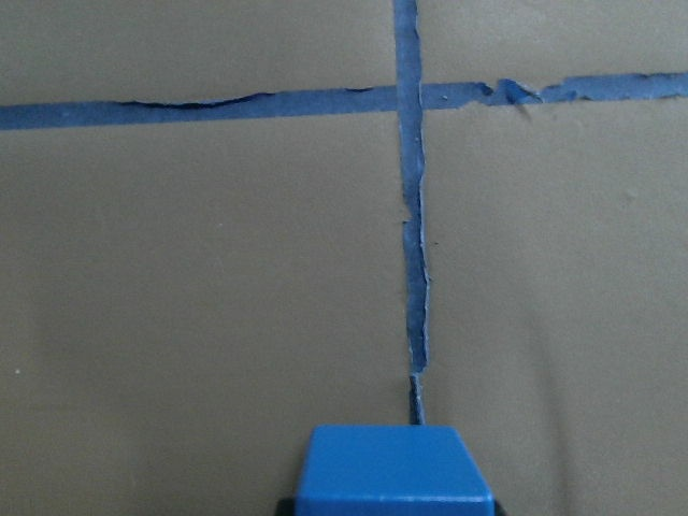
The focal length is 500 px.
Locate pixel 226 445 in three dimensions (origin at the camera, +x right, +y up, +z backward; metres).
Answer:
(-0.046, -0.072, -0.190)

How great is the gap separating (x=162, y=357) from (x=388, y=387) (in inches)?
3.46

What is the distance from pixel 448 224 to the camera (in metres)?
0.19

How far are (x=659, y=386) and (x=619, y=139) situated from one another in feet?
0.31

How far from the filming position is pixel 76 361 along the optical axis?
0.19 m

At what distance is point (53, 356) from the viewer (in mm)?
194

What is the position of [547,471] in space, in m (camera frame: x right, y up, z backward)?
(0.076, -0.080, -0.185)

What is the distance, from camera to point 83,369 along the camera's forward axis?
0.635ft

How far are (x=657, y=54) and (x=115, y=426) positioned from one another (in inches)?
9.96

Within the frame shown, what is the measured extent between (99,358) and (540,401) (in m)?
0.17

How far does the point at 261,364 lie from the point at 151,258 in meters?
0.06

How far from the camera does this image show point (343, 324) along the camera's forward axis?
190 mm

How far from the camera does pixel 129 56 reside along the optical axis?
198 mm

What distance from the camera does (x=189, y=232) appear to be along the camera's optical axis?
0.19m

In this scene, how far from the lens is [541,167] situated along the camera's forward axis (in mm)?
190

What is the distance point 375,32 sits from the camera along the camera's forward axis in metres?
0.19

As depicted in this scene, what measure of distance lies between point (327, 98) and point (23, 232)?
5.18 inches

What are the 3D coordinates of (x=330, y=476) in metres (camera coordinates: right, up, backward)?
(-0.004, -0.057, -0.128)
